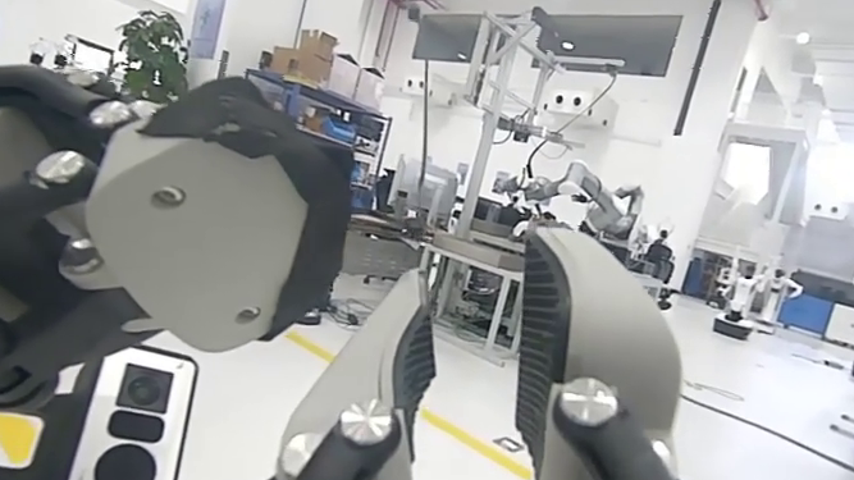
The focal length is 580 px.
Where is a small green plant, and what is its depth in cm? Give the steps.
Location: (151, 45)
Opposite edges: (122, 58), (186, 58)
Apparent span = 186 - 122 = 64 px
Physical span ≈ 54.2 cm
Distance from the camera = focal length × physical span / apparent span = 580 × 54.2 / 64 = 491.2 cm
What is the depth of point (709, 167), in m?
7.050
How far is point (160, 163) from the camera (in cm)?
10.1
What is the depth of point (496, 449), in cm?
255.1
